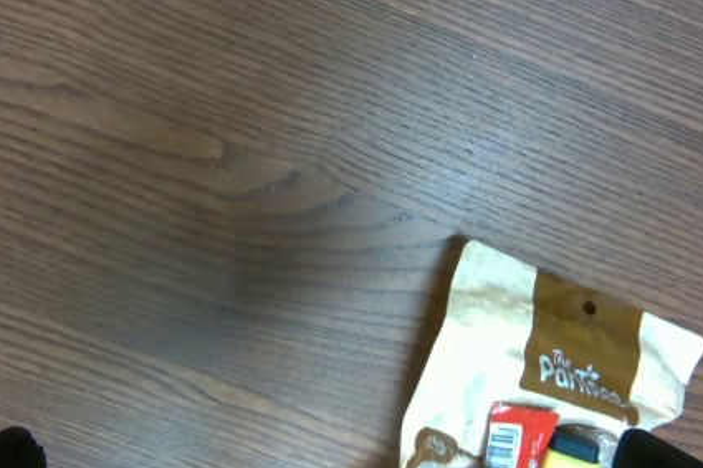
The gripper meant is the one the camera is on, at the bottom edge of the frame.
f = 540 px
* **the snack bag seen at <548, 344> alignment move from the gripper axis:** 11.5 cm to the right; 7.7 cm down
